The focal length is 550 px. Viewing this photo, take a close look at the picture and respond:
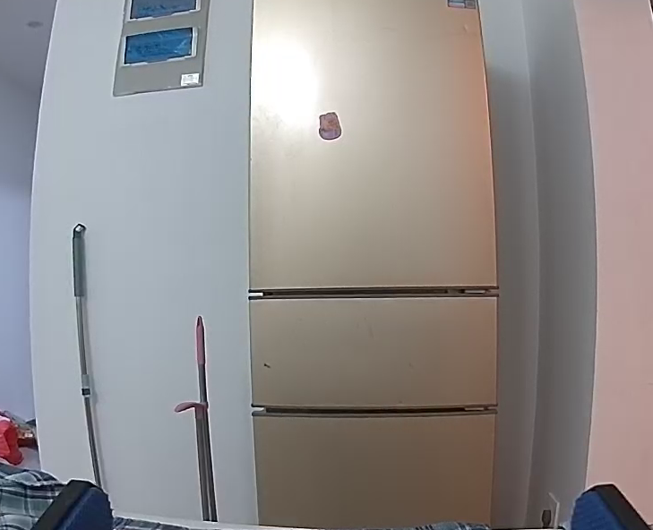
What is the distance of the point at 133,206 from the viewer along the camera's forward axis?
1724 mm

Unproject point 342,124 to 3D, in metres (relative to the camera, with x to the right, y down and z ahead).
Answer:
(0.033, -0.300, 1.153)

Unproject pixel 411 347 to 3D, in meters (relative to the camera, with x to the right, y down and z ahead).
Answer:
(0.175, 0.169, 1.112)

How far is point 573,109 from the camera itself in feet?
4.21

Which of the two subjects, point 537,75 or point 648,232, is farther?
point 537,75

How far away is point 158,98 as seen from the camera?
5.699 ft

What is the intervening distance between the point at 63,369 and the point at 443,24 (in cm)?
157.5

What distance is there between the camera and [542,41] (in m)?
1.48

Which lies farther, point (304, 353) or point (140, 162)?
point (140, 162)

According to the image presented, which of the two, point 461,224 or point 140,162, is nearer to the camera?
point 461,224

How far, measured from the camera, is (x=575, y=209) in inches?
51.19

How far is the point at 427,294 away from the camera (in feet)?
3.67

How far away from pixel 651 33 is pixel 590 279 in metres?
0.69

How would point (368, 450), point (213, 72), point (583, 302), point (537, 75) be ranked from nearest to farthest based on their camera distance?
point (368, 450) < point (583, 302) < point (537, 75) < point (213, 72)

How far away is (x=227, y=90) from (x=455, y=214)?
95.7cm

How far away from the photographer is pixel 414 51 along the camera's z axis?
1148 mm

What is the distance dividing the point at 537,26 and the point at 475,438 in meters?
1.25

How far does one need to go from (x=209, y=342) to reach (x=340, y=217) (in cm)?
74.2

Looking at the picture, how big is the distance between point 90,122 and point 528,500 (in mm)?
1944

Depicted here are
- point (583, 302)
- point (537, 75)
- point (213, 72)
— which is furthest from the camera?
point (213, 72)

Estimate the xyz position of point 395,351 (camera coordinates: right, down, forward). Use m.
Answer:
(0.142, 0.176, 1.115)

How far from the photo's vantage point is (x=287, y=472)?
1.12 m

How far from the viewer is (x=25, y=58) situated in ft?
9.44
